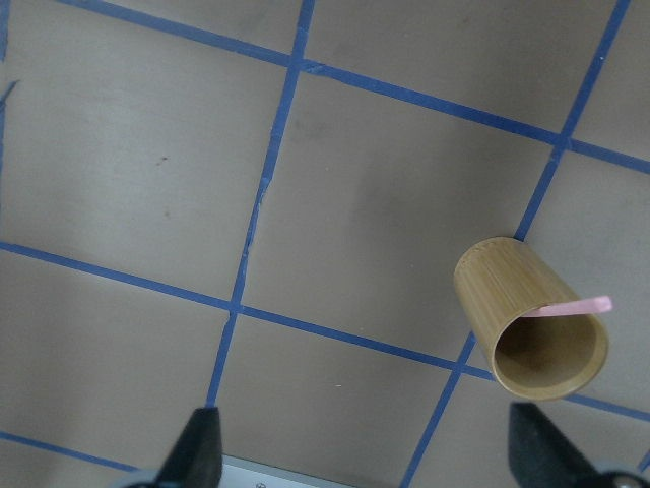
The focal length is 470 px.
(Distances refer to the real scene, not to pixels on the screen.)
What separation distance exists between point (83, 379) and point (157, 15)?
1.261 ft

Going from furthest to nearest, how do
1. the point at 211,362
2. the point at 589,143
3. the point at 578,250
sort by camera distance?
1. the point at 211,362
2. the point at 578,250
3. the point at 589,143

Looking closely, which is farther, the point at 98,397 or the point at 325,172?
the point at 98,397

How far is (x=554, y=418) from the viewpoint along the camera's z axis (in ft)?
1.646

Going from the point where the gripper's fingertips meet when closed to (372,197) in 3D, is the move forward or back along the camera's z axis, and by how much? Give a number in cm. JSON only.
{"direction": "forward", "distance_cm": 26.7}

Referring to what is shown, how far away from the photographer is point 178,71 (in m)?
0.398

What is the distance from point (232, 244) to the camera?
45.0 cm

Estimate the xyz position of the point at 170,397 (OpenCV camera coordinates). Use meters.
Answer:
(-0.177, 0.172, 0.517)

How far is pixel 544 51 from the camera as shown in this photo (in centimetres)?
37.8

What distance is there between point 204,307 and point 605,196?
1.284 ft

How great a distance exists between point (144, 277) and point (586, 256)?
1.394 ft

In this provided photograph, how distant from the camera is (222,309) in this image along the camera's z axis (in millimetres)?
475

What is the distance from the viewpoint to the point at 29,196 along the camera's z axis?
444 millimetres

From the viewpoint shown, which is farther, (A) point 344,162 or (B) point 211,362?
(B) point 211,362

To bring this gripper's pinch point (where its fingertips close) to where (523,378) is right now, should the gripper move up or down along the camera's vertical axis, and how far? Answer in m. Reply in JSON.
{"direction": "down", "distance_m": 0.047}

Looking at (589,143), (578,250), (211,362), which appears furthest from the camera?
(211,362)

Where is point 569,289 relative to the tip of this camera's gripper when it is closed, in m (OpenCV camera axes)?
(0.167, -0.024, 0.190)

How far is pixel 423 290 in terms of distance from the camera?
457 millimetres

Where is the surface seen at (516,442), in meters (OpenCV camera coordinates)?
(0.056, 0.060, 0.140)

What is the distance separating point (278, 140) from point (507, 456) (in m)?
0.423

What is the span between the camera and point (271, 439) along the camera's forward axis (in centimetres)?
53.0

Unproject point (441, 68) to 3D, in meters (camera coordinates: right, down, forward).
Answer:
(0.091, -0.142, 0.386)

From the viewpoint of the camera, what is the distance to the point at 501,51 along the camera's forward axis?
38.0 cm

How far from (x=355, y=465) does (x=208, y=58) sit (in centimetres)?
45.3

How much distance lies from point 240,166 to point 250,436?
0.308 metres

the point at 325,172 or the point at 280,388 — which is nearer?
the point at 325,172

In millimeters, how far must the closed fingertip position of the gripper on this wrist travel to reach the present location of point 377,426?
387
